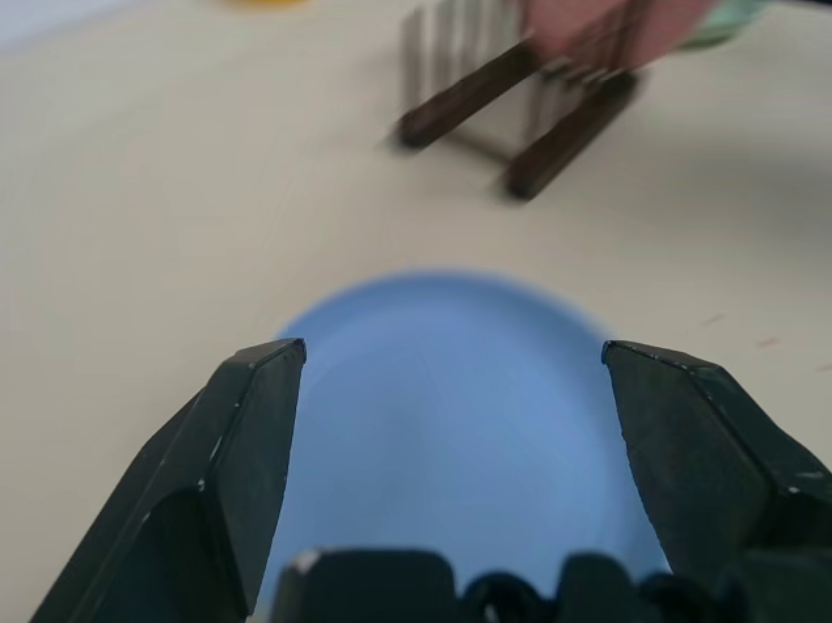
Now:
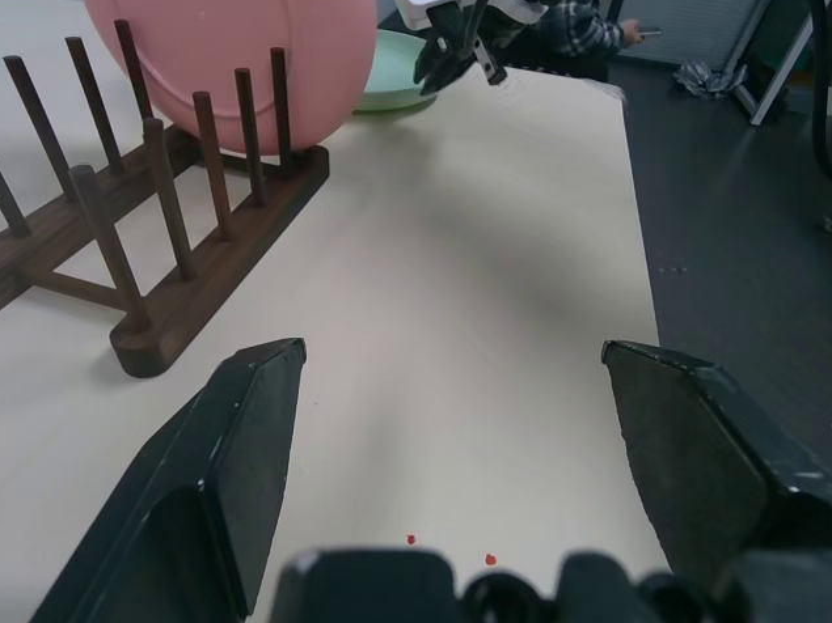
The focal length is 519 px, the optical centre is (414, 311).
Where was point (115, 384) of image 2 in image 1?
[502, 205]
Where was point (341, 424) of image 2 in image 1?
[652, 256]
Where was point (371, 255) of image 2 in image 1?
[668, 156]
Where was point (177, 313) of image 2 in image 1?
[548, 166]
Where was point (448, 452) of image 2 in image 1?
[728, 287]
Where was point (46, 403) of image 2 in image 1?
[464, 208]
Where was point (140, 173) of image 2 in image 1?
[501, 76]
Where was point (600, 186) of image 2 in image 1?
out of view
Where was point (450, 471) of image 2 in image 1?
[729, 297]
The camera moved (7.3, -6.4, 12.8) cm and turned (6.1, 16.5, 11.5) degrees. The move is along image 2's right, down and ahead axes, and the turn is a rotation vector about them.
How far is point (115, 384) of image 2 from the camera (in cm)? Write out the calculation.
Match in image 1: (502, 205)
Lens distortion: small
With the camera's turn undone = (502, 205) rotated by (-6.1, -16.5, -11.5) degrees = (335, 262)
Parallax in x = 335 - 115 = 220 px
Pixels from centre = 335 - 414 = -79 px
Depth = (focal length × move right - pixels from centre × move ahead) / parallax = (519 × 7.3 - (-79) × 12.8) / 220 = (3788.7 - (-1011.2)) / 220 = 4799.9 / 220 = 21.8 cm
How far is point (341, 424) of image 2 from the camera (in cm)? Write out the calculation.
Match in image 1: (652, 256)
Lens distortion: small
With the camera's turn undone = (652, 256) rotated by (-6.1, -16.5, -11.5) degrees = (479, 286)
Parallax in x = 479 - 341 = 138 px
Pixels from centre = 479 - 414 = 65 px
Depth = (focal length × move right - pixels from centre × move ahead) / parallax = (519 × 7.3 - 65 × 12.8) / 138 = (3788.7 - 832) / 138 = 2956.7 / 138 = 21.4 cm
